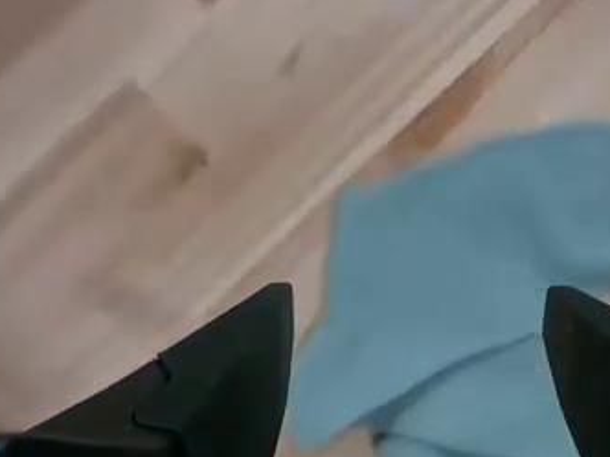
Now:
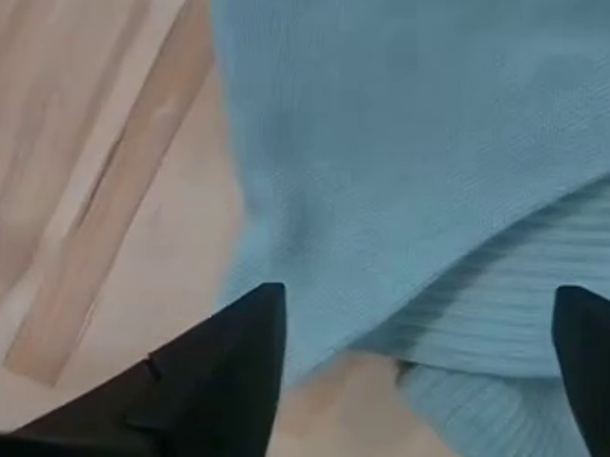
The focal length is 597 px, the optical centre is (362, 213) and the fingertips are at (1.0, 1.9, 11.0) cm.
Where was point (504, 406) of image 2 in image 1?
out of view
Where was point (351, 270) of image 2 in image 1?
[372, 369]
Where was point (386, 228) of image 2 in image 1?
[396, 349]
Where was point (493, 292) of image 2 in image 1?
[444, 399]
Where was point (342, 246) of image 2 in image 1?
[369, 354]
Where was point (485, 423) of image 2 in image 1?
out of view
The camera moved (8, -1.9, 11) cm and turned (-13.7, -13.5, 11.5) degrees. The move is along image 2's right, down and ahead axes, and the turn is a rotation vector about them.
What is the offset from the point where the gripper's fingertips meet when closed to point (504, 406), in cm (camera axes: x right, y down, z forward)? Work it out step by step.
Match in image 1: out of view, so can't triangulate
Depth by eye: about 17.3 cm
Right of the camera = (x - centre x) * depth / focal length = (504 - 362) * 17.3 / 597 = 4.1 cm
Down from the camera = (y - centre y) * depth / focal length = (406 - 213) * 17.3 / 597 = 5.6 cm
From the fingertips = (right, down, depth) - fingertips = (4.1, 5.6, 17.3) - (1.0, 1.9, 11.0) = (3.1, 3.7, 6.3) cm
Would closing now pinch that exact spot? no
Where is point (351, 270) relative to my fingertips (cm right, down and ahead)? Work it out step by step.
Match in image 1: (372, 369)
Lens distortion: small
Without the rotation = (372, 369) rotated by (13.7, 13.5, -11.5) degrees = (530, 207)
Shift in x = 530 - 351 = 179 px
Pixels from centre = 530 - 362 = 168 px
Depth = (focal length * move right - pixels from centre * move ahead) / shift = (597 * 8 - 168 * 11) / 179 = (4776 - 1848) / 179 = 2928 / 179 = 16.4 cm
Right of the camera = (x - centre x) * depth / focal length = (351 - 362) * 16.4 / 597 = -0.3 cm
Down from the camera = (y - centre y) * depth / focal length = (270 - 213) * 16.4 / 597 = 1.6 cm
From the fingertips = (right, down, depth) - fingertips = (-0.3, 1.6, 16.4) - (1.0, 1.9, 11.0) = (-1.3, -0.3, 5.4) cm
Would closing now pinch that exact spot? no
